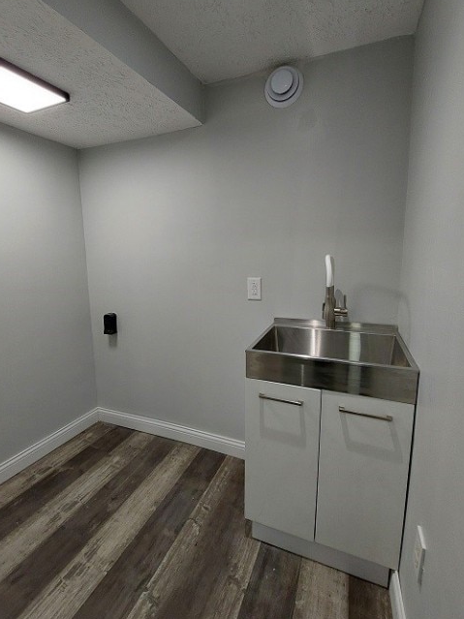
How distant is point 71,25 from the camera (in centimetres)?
97

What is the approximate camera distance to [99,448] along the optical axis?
2267 mm

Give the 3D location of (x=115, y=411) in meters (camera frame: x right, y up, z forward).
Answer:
(-0.99, -0.85, 2.56)

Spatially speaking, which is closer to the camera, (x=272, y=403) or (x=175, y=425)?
(x=272, y=403)

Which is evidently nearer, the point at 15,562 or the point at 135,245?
the point at 15,562

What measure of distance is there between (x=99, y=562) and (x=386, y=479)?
1.34 meters

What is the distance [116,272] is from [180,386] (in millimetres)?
1007

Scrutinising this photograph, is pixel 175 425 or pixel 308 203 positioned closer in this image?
pixel 308 203

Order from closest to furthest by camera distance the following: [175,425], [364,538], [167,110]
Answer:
1. [364,538]
2. [167,110]
3. [175,425]

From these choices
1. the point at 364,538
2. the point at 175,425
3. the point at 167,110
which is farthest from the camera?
the point at 175,425

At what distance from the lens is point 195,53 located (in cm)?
148

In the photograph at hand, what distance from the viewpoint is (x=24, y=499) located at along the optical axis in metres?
1.80

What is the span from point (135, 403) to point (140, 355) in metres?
0.42

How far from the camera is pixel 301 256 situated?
5.79 ft

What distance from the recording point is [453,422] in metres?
0.78

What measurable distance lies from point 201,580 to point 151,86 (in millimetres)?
2267

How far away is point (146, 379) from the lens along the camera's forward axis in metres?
2.37

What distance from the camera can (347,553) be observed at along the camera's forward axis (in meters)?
1.40

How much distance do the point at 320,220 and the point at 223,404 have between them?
4.53 feet

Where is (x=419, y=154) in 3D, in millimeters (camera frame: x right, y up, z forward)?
(785, 654, 1237)

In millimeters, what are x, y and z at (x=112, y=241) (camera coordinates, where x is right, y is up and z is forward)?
(-920, 529, 2224)

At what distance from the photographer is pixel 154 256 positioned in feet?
6.96

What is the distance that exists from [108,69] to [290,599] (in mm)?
2370
